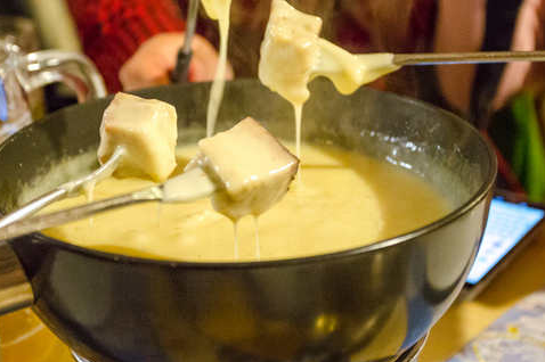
| the bread cube at pixel (289,51) actual length | 4.6 cm |
| the bread cube at pixel (289,51) grip opening | 2.7 cm |
